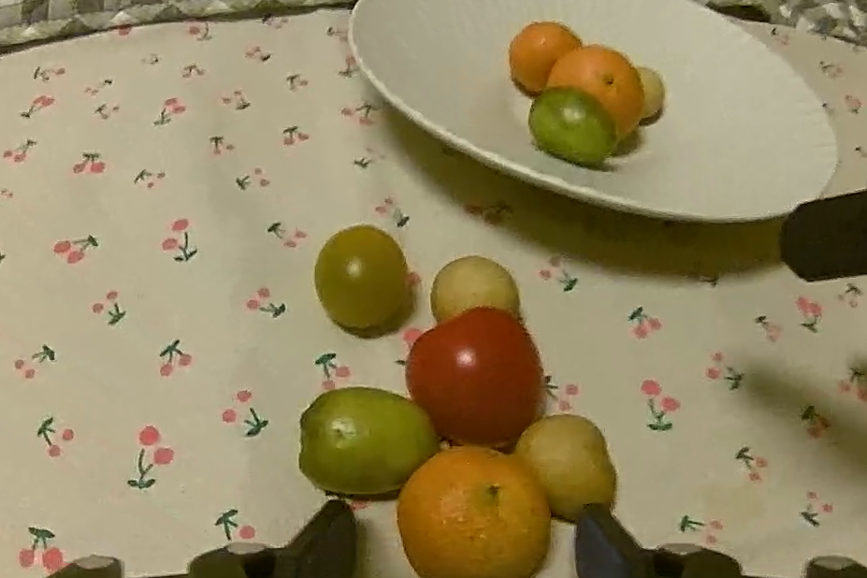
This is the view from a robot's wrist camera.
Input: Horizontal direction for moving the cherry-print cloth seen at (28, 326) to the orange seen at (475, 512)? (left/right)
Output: right
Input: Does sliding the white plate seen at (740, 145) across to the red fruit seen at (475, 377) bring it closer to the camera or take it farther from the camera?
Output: closer
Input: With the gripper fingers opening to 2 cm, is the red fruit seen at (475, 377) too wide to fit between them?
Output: yes
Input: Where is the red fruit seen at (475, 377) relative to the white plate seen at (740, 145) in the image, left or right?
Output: left
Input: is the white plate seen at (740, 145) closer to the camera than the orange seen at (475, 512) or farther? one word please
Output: farther
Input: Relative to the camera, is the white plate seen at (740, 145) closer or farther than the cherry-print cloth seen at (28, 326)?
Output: farther
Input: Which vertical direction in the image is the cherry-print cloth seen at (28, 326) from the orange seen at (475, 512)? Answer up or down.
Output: up
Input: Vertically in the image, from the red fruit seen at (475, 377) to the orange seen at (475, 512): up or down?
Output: down
